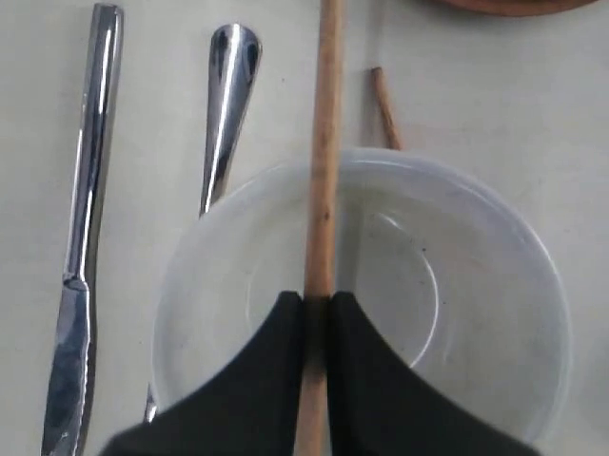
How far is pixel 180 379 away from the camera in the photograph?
15.3 centimetres

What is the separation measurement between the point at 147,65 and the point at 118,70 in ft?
0.038

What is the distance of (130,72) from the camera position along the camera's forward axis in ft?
0.621

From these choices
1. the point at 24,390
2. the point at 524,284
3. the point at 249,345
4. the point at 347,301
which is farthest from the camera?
the point at 24,390

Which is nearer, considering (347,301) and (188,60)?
(347,301)

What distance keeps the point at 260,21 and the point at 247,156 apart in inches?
2.09

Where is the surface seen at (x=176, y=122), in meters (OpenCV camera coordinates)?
(-0.052, -0.035, 0.191)

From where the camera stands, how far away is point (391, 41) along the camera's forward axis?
0.187m

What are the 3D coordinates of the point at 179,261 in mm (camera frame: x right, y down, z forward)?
(-38, 16, 142)

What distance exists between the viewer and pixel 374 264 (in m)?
0.191

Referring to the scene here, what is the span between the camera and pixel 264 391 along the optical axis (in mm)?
71

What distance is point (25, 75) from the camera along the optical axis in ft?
0.624

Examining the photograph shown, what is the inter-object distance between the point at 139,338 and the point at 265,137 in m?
0.102

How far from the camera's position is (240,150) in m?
0.192

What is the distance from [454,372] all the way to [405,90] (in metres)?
0.114

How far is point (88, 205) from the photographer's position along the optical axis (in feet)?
0.638

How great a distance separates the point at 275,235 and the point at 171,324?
60 millimetres

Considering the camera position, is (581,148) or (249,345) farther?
(581,148)

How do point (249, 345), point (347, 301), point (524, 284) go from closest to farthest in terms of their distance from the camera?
point (249, 345) < point (347, 301) < point (524, 284)

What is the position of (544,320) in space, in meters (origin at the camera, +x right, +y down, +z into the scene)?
(0.076, 0.035, 0.150)

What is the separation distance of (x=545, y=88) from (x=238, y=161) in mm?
126

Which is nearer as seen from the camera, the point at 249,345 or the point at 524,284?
the point at 249,345

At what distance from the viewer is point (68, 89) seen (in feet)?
0.625
